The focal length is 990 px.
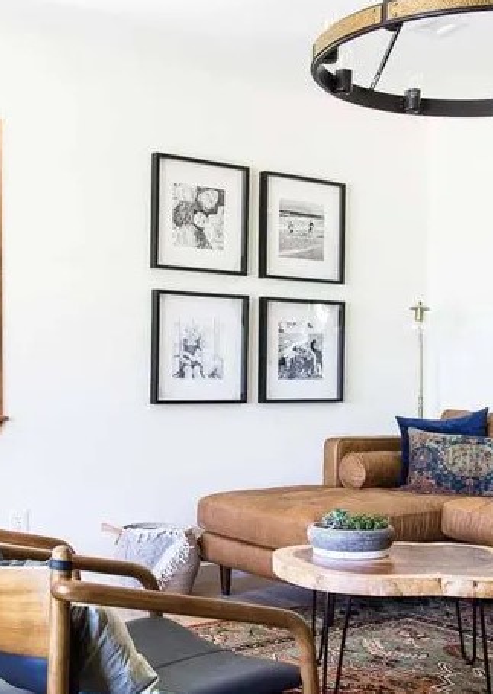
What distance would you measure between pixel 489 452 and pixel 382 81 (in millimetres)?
2076

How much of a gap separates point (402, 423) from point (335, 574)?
2151 mm

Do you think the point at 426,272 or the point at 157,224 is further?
the point at 426,272

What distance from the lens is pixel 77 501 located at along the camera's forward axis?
4.68m

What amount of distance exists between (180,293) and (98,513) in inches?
45.6

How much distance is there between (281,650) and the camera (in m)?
3.65

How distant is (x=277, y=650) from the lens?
365 centimetres

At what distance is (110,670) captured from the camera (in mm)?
1815

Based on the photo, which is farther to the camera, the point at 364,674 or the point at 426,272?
the point at 426,272

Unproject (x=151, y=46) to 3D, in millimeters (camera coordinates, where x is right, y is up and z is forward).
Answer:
(-455, 1449, 4831)

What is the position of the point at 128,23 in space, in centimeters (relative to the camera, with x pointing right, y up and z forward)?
(-53, 146, 452)

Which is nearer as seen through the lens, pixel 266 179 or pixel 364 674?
pixel 364 674

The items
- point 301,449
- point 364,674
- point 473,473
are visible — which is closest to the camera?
point 364,674

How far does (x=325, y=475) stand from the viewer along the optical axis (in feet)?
16.6

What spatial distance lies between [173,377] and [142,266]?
0.58 m

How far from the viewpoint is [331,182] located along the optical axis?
5.58 meters

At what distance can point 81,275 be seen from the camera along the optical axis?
186 inches

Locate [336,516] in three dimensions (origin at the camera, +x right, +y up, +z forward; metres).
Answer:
(0.28, -0.53, 3.11)

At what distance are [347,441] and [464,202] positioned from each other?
69.9 inches

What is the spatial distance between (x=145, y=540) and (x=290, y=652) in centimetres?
109

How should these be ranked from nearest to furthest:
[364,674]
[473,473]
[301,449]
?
[364,674], [473,473], [301,449]

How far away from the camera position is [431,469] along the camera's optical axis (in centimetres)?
470

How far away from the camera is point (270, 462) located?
5366mm
